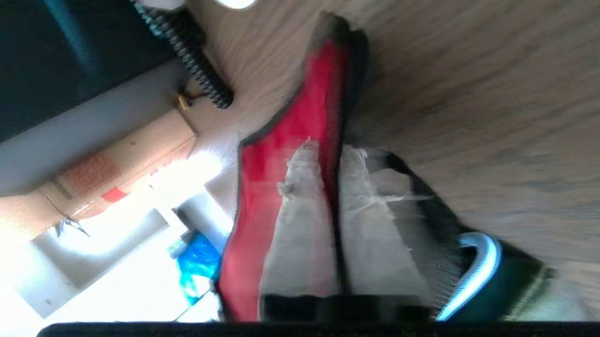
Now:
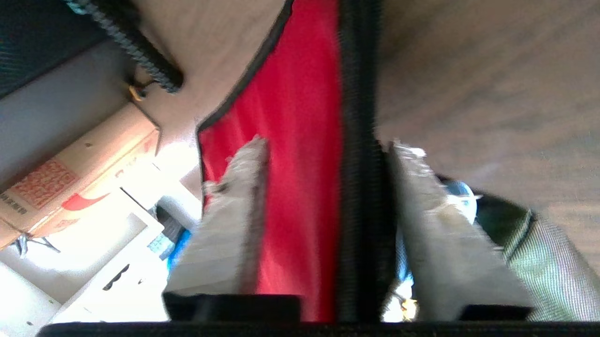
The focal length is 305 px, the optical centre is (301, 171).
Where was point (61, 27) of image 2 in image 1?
[139, 44]
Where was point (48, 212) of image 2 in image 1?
[90, 201]
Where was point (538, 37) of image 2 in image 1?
[566, 116]
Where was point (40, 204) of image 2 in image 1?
[84, 193]
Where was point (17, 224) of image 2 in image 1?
[62, 209]
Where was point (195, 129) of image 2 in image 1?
[238, 143]
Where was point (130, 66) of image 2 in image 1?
[184, 78]
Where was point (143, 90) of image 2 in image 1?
[191, 101]
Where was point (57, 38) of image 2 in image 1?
[135, 53]
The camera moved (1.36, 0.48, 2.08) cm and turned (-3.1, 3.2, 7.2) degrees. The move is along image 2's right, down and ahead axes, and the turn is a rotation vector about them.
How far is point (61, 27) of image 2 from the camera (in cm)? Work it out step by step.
In image 1: (139, 44)
Lens distortion: small
Without the rotation = (139, 44) rotated by (3.1, -3.2, -7.2) degrees = (96, 43)
Disparity in x = 96 - 61 = 35 px
Pixels from centre = 96 - 301 = -205 px
Depth = (focal length * move right - pixels from centre * move ahead) / disparity = (305 * 1.36 - (-205) * 2.08) / 35 = (414.8 - (-426.4)) / 35 = 841.2 / 35 = 24.0 cm
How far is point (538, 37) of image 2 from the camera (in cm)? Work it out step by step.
In image 1: (566, 116)
Lens distortion: small
Without the rotation = (566, 116) rotated by (3.1, -3.2, -7.2) degrees = (531, 71)
Disparity in y = 71 - 37 = 34 px
Pixels from centre = 71 - 171 = -100 px
Depth = (focal length * move down - pixels from centre * move ahead) / disparity = (305 * 0.48 - (-100) * 2.08) / 34 = (146.4 - (-208)) / 34 = 354.4 / 34 = 10.4 cm
